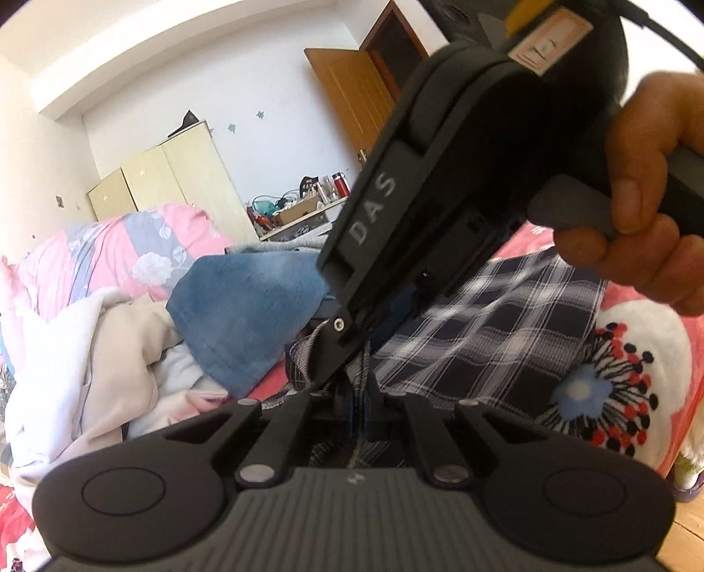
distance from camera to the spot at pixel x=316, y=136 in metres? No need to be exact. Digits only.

2.6

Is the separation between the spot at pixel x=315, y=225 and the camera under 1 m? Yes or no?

No

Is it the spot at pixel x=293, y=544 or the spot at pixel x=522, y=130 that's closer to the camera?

spot at pixel x=293, y=544

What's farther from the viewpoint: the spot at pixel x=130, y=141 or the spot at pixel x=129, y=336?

spot at pixel x=130, y=141

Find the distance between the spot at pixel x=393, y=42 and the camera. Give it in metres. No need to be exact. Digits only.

2.2

